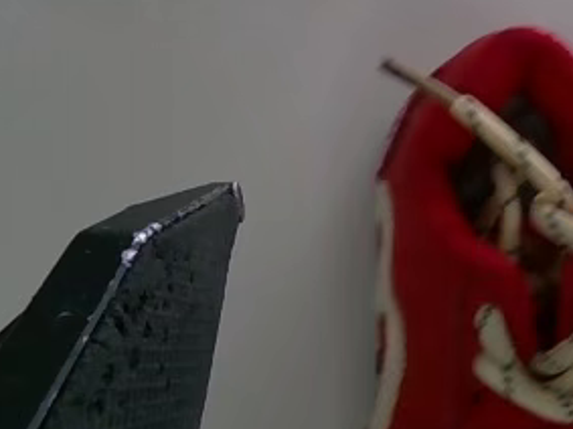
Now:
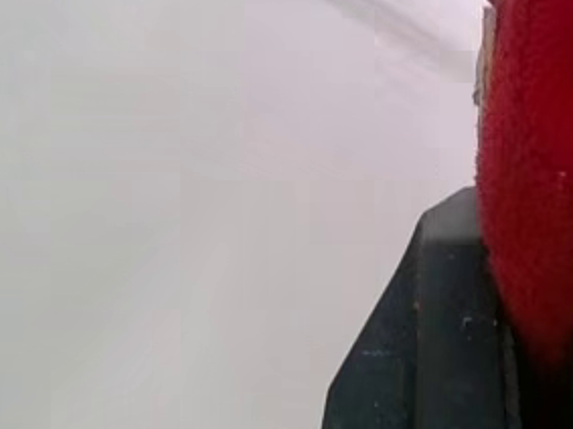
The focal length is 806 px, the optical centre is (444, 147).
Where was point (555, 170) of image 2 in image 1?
moved
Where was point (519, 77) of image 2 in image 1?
moved
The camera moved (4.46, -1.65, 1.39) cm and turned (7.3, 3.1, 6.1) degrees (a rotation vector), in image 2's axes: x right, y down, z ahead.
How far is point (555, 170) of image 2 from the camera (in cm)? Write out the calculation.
Match in image 1: it moved, so can't triangulate
Estimated depth ≈ 6.0 cm
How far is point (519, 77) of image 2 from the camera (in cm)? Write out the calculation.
Match in image 1: it moved, so can't triangulate
Estimated depth ≈ 6.2 cm
